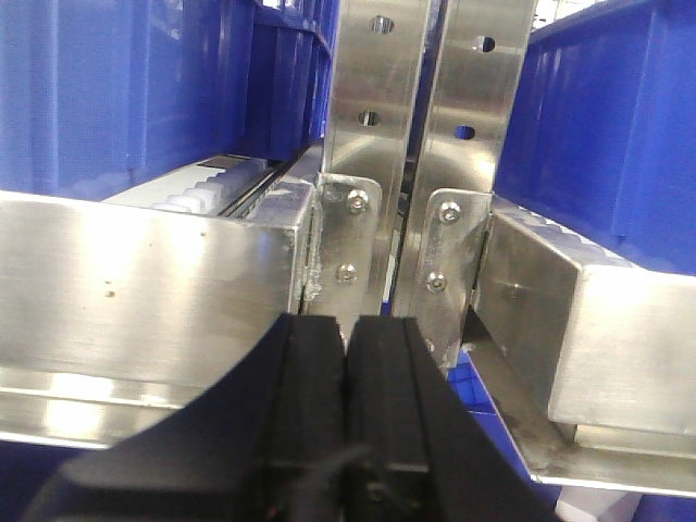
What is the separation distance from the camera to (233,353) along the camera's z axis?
206 mm

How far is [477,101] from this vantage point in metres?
0.30

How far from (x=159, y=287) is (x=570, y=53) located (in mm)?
399

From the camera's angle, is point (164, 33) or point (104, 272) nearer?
point (104, 272)

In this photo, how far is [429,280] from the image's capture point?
34.2 cm

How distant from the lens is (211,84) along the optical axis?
1.544 feet

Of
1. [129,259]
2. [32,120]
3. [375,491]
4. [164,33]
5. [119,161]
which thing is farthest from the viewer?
[164,33]

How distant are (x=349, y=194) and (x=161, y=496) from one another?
262 millimetres

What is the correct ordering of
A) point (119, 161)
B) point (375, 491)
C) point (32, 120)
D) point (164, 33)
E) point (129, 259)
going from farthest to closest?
point (164, 33)
point (119, 161)
point (32, 120)
point (129, 259)
point (375, 491)

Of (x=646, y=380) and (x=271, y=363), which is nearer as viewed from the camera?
(x=271, y=363)

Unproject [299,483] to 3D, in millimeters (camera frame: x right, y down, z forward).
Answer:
(-5, 31, 69)

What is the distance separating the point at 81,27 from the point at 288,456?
0.23 metres

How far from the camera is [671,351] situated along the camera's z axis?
21.1cm

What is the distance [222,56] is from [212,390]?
0.46 metres

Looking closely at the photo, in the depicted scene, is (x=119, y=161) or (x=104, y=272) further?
(x=119, y=161)

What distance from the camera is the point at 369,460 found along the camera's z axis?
0.231 ft

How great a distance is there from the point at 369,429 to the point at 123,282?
0.474ft

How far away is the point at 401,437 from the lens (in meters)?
0.07

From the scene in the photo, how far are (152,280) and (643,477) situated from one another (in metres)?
0.22

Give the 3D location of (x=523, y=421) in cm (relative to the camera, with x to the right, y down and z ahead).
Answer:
(9.3, 9.1, 26.7)

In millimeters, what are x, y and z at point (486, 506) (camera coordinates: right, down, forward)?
(17, 30, 60)

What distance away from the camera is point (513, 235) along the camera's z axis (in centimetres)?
28.5

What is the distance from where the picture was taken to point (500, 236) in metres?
0.30
